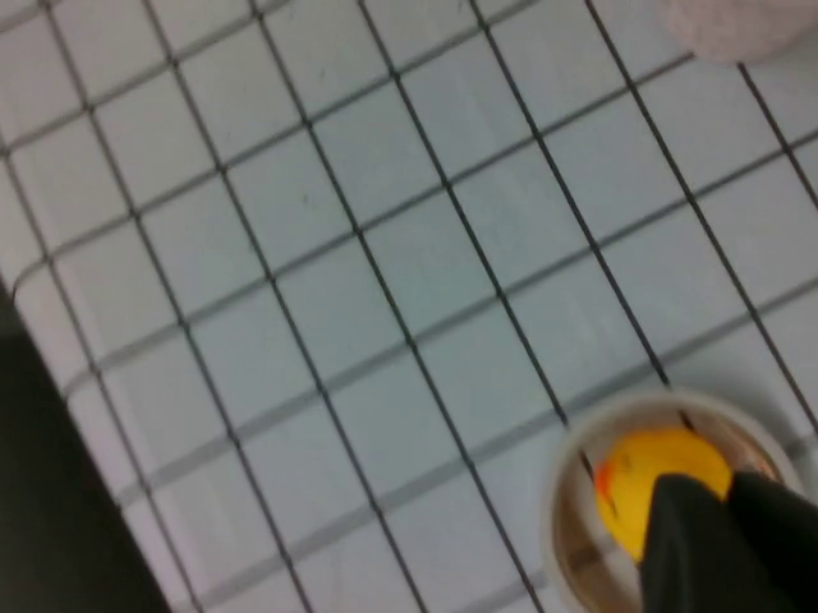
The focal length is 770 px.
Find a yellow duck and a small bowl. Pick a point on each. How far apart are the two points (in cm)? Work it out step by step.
Yellow duck: pixel (643, 456), depth ≈ 28.1 cm
Small bowl: pixel (594, 575), depth ≈ 29.7 cm
Difference across the image ≈ 5.0 cm
Depth difference = 29.7 - 28.1 = 1.6 cm
Total distance = √(difference across the image² + depth difference²) = √(5.0² + 1.6²) = 5.2 cm
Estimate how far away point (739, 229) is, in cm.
30.5
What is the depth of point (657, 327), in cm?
30.4
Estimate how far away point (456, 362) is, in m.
0.309
